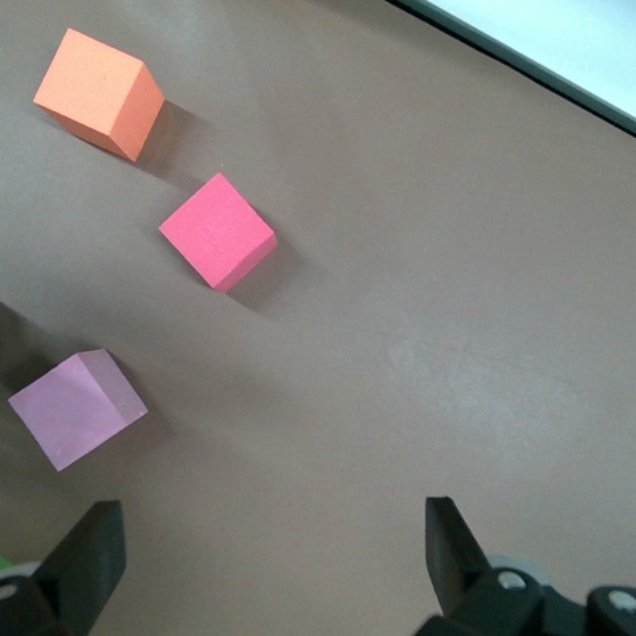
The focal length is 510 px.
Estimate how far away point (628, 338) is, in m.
0.435
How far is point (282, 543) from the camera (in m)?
0.423
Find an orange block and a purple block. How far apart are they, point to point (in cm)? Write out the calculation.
Orange block: pixel (98, 89), depth ≈ 36.3 cm
Purple block: pixel (84, 403), depth ≈ 36.2 cm
Offset across the image ≈ 22.4 cm
Depth offset = 36.3 − 36.2 = 0.1 cm
Distance = √(offset across the image² + depth offset²) = √(22.4² + 0.1²) = 22.4 cm
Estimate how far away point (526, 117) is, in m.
0.436
